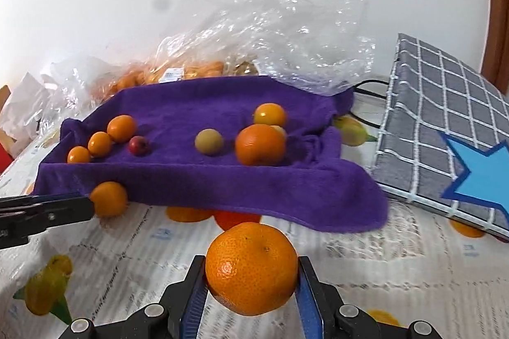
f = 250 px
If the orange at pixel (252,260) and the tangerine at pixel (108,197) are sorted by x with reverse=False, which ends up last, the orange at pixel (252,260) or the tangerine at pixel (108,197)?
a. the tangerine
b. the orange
b
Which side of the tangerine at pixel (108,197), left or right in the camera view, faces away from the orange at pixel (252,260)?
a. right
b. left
b
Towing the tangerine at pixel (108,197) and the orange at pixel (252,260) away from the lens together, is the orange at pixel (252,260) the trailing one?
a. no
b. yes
b
